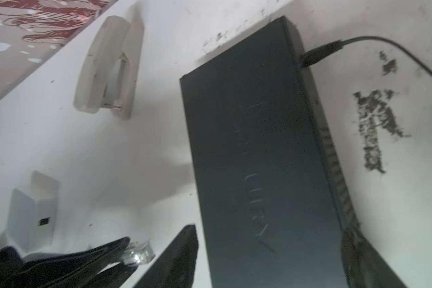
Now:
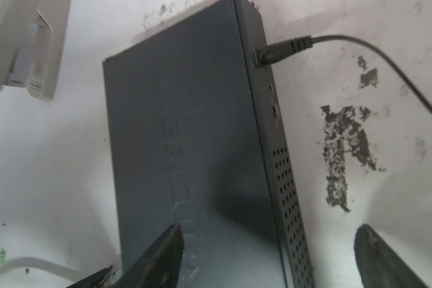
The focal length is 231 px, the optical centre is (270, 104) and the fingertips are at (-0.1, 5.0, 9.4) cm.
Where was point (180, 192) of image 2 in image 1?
[249, 168]
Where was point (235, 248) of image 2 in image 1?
[296, 204]
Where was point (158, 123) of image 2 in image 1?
[228, 118]
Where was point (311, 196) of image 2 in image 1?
[352, 165]
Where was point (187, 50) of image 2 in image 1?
[247, 61]
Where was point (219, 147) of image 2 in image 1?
[278, 129]
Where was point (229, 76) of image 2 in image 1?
[282, 76]
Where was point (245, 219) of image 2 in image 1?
[303, 180]
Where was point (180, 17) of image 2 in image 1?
[235, 40]
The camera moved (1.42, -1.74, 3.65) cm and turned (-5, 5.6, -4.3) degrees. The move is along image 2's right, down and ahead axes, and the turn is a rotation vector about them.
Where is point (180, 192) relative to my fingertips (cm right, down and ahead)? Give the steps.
Same point in image 1: (249, 168)
Lens distortion: small
Without the rotation = (249, 168) rotated by (5, -5.6, 4.3) degrees = (223, 145)
Parallax in y = 145 − 192 = -47 px
Pixels from centre = 145 − 104 = 41 px
Depth = (focal length × move down − pixels from centre × move ahead) ÷ parallax = (231 × (-1.74) − 41 × 3.65) ÷ (-47) = (-401.94 − 149.65) ÷ (-47) = -551.59 ÷ (-47) = 11.7 cm
Right of the camera ≈ -4.5 cm
Down from the camera ≈ 4.2 cm
Offset = (right, down, depth) − fingertips = (-4.5, 4.2, 11.7) − (-0.1, 5.0, 9.4) = (-4.4, -0.8, 2.3) cm
Between the fingers? no
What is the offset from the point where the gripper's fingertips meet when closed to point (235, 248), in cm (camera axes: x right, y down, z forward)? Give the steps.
Same point in image 1: (296, 204)
Lens distortion: small
Without the rotation = (296, 204) rotated by (5, -5.6, 4.3) degrees = (266, 181)
Parallax in y = 181 − 248 = -67 px
Pixels from centre = 181 − 104 = 77 px
Depth = (focal length × move down − pixels from centre × move ahead) ÷ parallax = (231 × (-1.74) − 77 × 3.65) ÷ (-67) = (-401.94 − 281.05) ÷ (-67) = -682.99 ÷ (-67) = 10.2 cm
Right of the camera ≈ -1.6 cm
Down from the camera ≈ 6.0 cm
Offset = (right, down, depth) − fingertips = (-1.6, 6.0, 10.2) − (-0.1, 5.0, 9.4) = (-1.5, 1.0, 0.8) cm
Between the fingers? maybe
